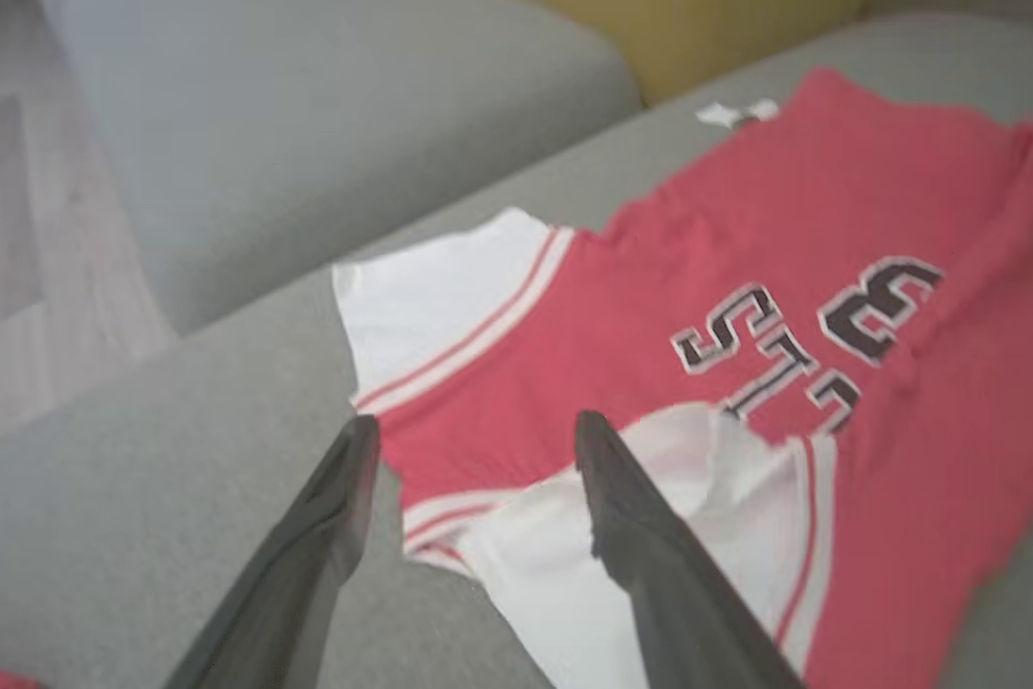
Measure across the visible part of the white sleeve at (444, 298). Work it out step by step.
Physical span ≈ 11.0 cm
Edge pixels: (346, 330), (530, 271)
Apparent span = √((530 - 346)² + (330 - 271)²) = 193 px
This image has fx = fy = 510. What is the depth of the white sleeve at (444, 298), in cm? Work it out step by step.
Depth = focal length · physical span / apparent span = 510 · 11.0 / 193 = 29.1 cm
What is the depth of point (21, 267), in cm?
100.5
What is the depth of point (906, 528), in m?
0.176
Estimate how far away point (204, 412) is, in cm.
27.0
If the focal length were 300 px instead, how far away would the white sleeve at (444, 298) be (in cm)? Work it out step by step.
Depth = focal length · physical span / apparent span = 300 · 11.0 / 193 = 17.1 cm
